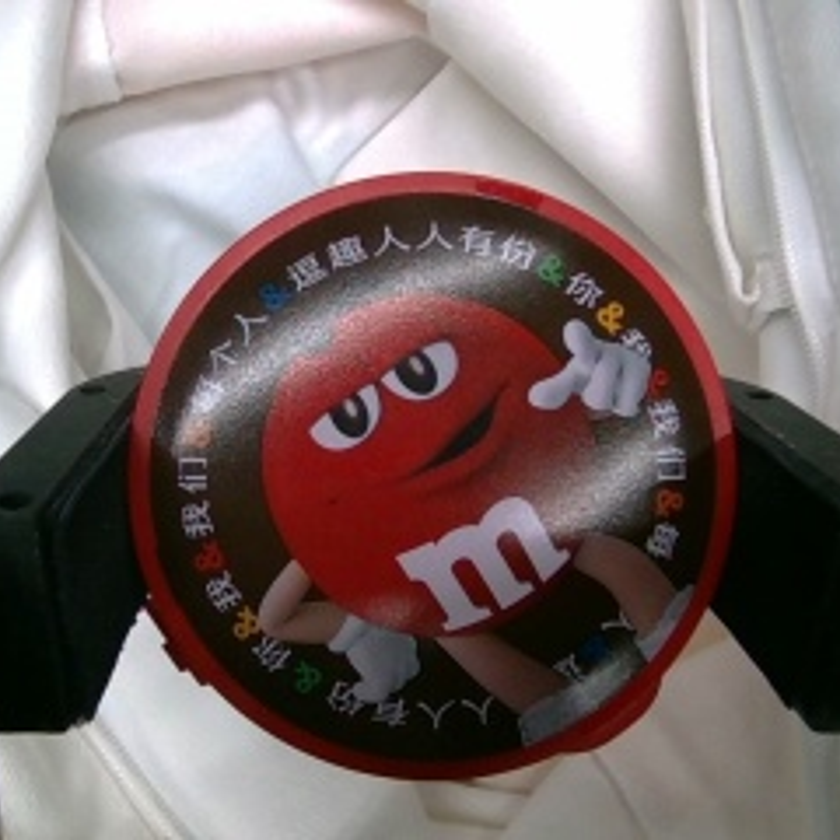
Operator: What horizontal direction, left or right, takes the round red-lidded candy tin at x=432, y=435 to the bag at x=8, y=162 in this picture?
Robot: left
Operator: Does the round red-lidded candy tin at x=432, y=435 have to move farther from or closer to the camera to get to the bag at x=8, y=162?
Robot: farther
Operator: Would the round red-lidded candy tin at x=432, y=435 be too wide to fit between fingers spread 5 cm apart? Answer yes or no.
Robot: yes
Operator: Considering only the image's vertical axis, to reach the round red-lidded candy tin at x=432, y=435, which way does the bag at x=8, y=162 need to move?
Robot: down
